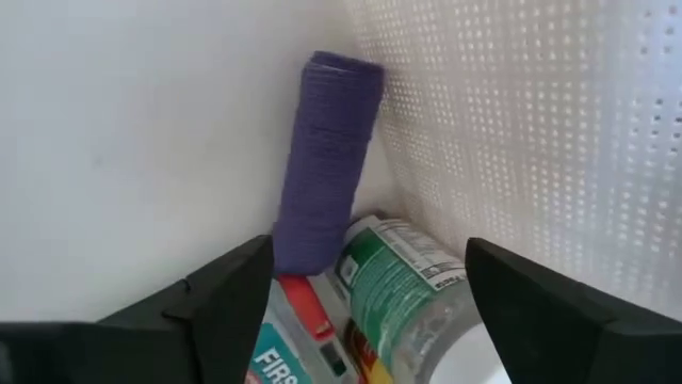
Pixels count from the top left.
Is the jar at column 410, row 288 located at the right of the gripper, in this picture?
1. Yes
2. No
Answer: 1
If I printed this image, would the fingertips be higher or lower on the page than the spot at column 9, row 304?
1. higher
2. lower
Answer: 1
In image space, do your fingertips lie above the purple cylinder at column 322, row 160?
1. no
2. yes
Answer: 1
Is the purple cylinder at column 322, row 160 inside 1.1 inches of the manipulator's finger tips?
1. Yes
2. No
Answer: 2
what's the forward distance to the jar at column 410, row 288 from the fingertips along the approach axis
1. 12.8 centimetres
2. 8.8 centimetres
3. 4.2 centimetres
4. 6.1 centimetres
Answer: 3
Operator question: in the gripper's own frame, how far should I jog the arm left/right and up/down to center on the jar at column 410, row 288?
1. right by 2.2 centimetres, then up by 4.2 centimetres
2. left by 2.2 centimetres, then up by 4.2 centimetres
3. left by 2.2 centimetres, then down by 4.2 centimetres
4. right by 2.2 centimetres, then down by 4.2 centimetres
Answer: 4
